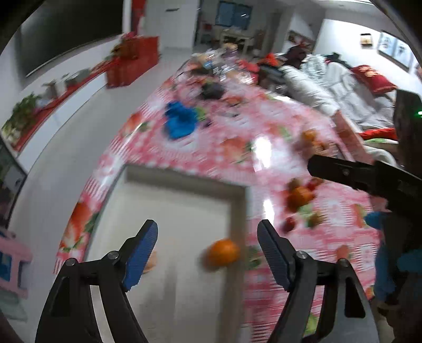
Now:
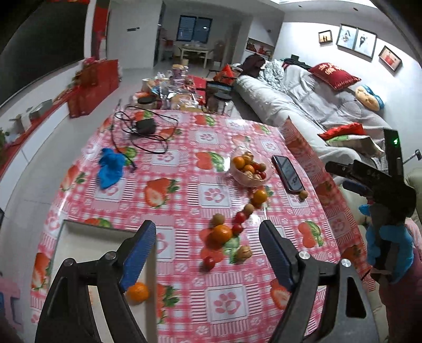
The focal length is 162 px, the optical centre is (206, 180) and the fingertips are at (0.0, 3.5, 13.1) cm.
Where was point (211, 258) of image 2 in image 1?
[291, 219]
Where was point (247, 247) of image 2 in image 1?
[319, 213]
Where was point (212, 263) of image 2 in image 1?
[292, 224]
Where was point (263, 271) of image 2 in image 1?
[330, 240]
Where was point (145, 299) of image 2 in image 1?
[233, 259]
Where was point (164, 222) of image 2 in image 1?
[246, 178]
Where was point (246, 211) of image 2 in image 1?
[316, 180]
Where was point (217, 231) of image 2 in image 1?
[296, 194]
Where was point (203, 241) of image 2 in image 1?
[283, 202]
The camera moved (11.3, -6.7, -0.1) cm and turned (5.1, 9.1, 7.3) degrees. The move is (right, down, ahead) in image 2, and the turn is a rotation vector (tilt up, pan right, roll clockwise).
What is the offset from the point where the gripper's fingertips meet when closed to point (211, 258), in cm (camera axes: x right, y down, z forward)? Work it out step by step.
Same point in image 1: (291, 219)
Lens distortion: too large to triangulate
Depth ≈ 26.2 cm
Right of the camera ≈ 0.7 cm
Down from the camera ≈ 13.9 cm
Offset = (right, down, depth) − fingertips = (0.7, 13.9, 26.2) − (0.0, 3.5, 13.1) = (0.7, 10.4, 13.1) cm
Is that point where the fingertips would close? no
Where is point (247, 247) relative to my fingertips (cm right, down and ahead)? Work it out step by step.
Same point in image 1: (319, 213)
Lens distortion: too large to triangulate
Depth ≈ 28.5 cm
Right of the camera ≈ 7.8 cm
Down from the camera ≈ 12.8 cm
Offset = (right, down, depth) − fingertips = (7.8, 12.8, 28.5) − (0.0, 3.5, 13.1) = (7.8, 9.3, 15.4) cm
Is that point where the fingertips would close? no
